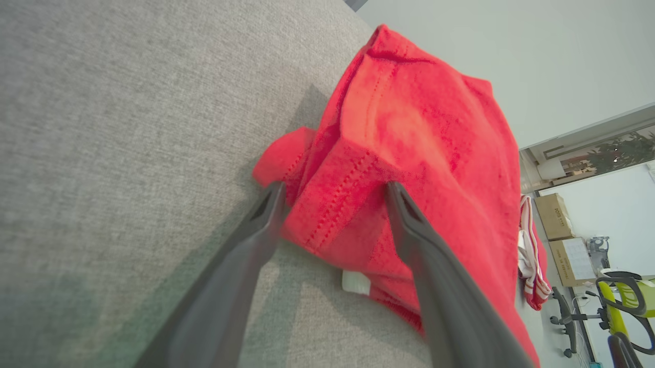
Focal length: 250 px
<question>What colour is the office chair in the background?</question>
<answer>The chair is yellow-green with black parts.</answer>
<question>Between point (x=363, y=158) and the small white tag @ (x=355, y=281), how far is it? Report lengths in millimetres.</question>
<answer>66</answer>
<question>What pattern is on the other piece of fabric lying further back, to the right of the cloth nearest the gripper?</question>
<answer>Red and white stripes</answer>
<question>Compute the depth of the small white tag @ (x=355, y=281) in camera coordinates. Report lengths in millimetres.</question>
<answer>129</answer>
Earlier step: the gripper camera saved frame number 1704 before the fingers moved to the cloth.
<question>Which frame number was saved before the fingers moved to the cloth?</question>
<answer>Frame 1704</answer>
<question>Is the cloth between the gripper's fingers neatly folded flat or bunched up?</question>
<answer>It is bunched up and creased.</answer>
